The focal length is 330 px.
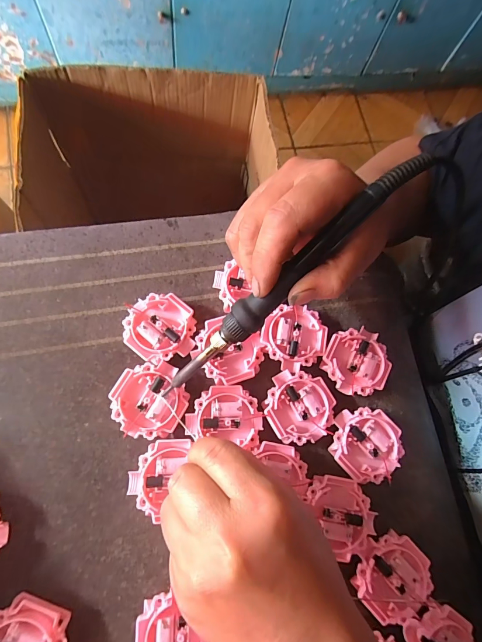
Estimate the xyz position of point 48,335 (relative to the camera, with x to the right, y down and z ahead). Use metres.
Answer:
(-0.148, 0.012, 0.254)

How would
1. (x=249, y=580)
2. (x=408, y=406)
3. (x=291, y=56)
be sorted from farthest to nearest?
(x=291, y=56) > (x=408, y=406) > (x=249, y=580)

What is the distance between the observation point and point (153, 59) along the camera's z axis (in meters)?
1.042

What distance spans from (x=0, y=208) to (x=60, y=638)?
0.769 meters

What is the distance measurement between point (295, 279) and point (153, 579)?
218 millimetres

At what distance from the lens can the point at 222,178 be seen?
0.809m

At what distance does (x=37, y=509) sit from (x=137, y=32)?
1186mm

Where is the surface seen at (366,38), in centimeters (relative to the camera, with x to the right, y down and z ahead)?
(42.3, -94.9, 114.1)

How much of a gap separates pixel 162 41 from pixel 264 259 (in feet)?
3.782

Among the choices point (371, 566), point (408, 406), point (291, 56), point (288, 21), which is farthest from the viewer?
point (291, 56)

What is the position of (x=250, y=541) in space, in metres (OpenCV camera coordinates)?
(0.004, 0.096, 0.140)

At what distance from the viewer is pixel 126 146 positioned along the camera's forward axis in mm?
692

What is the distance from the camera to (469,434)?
28.6cm

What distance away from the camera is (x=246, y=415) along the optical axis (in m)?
0.241

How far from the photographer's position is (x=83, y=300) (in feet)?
0.869

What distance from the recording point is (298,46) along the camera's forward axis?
1.106 m

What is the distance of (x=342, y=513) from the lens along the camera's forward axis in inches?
9.02

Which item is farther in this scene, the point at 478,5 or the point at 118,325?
the point at 478,5

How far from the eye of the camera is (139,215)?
849 millimetres

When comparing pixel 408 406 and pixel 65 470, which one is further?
pixel 408 406

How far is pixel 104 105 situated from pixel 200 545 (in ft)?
2.311

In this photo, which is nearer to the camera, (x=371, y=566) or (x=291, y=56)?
(x=371, y=566)
